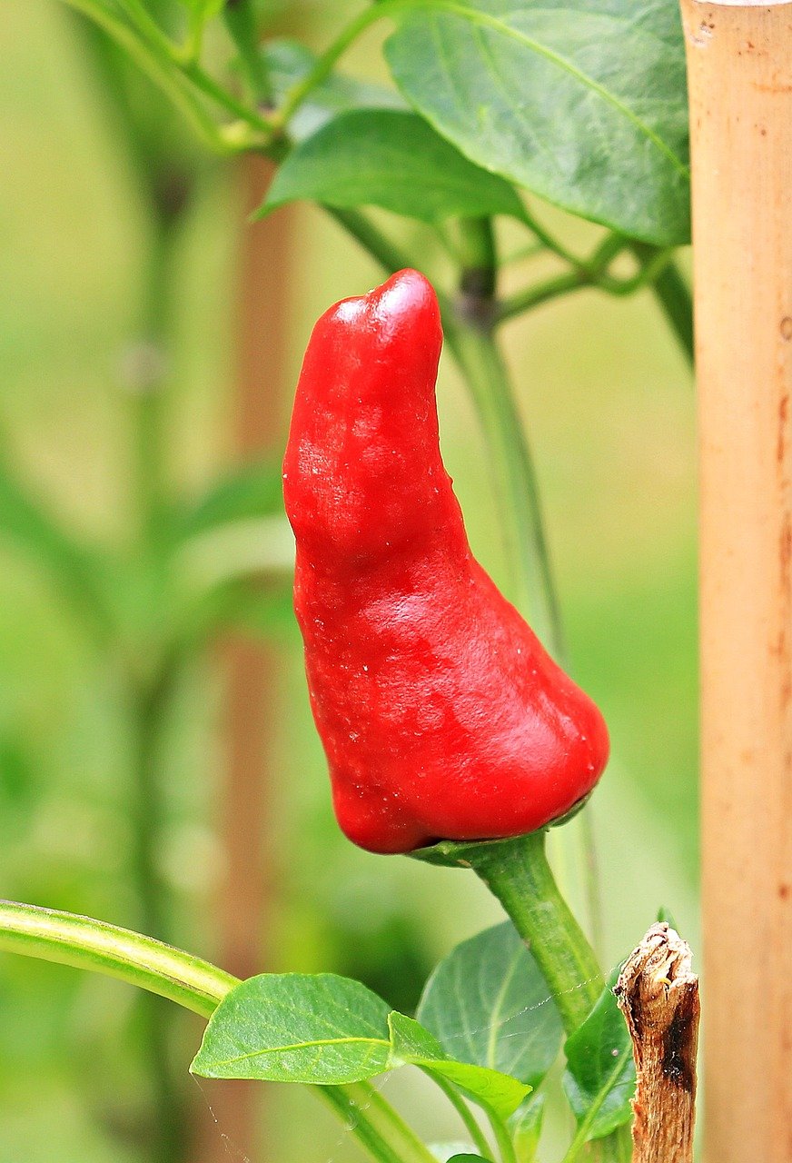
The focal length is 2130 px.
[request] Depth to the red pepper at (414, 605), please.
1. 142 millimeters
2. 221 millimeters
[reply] 2
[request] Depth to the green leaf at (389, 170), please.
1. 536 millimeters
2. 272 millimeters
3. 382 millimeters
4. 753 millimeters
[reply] 2
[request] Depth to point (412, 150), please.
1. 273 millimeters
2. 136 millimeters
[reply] 1
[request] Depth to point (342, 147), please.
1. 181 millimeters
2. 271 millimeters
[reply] 2
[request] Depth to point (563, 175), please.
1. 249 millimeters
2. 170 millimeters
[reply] 1
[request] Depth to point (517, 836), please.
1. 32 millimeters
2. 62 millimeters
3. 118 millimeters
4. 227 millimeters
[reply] 4
